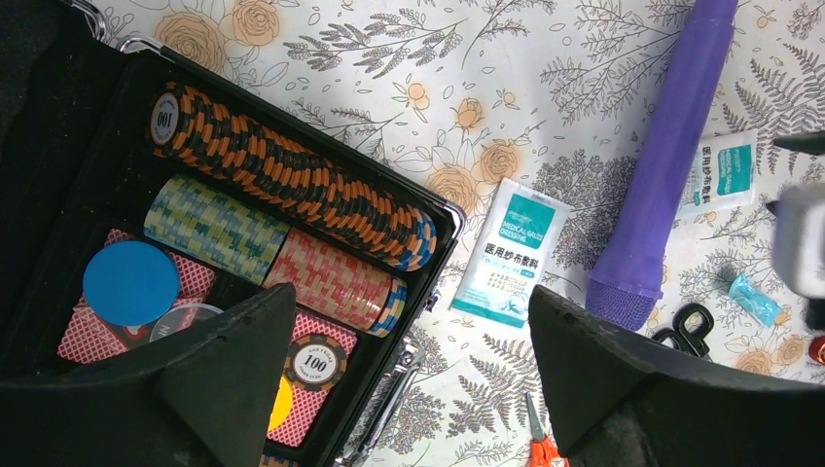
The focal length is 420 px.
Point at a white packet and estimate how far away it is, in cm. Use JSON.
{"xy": [525, 221], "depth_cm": 29.9}
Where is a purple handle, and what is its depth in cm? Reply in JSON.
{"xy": [628, 267], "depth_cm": 28.2}
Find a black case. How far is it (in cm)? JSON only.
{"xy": [84, 175], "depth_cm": 20.8}
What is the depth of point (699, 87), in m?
0.274
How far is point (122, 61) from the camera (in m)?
0.205
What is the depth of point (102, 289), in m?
0.238
